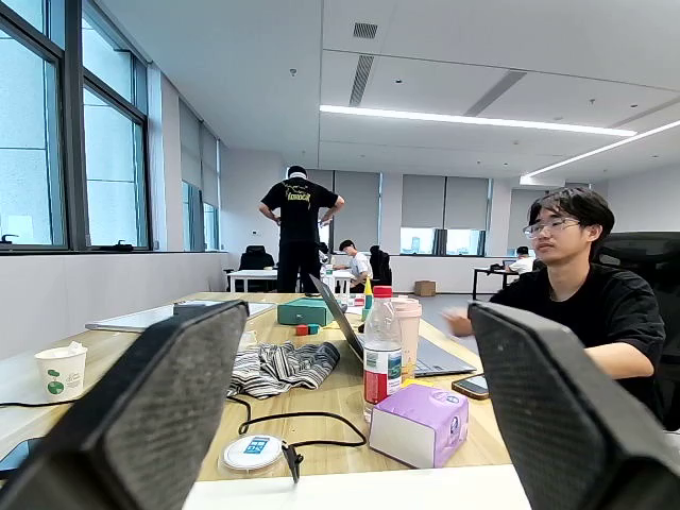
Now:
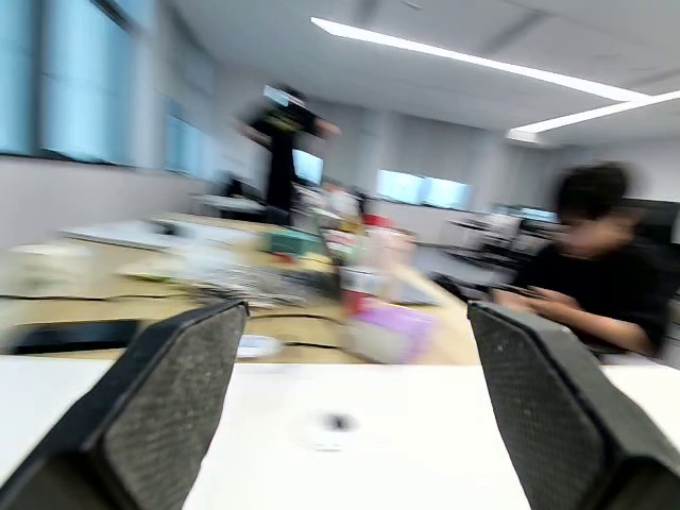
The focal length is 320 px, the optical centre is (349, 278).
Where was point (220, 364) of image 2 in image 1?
on the gripper
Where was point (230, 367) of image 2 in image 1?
on the gripper
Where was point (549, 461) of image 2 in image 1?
on the gripper
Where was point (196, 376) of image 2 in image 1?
on the gripper
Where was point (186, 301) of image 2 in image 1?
hidden
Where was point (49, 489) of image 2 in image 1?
on the gripper
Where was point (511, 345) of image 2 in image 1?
on the gripper
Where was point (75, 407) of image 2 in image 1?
on the gripper
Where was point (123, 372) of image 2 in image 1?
on the gripper
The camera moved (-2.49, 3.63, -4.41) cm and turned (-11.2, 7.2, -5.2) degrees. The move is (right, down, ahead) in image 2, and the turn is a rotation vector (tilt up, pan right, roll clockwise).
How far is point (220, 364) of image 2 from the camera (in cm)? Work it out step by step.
Match in image 1: it moves with the camera, so can't triangulate
Depth by eye ≈ 8.1 cm
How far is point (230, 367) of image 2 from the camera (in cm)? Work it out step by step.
Match in image 1: it moves with the camera, so can't triangulate
Depth by eye ≈ 8.7 cm
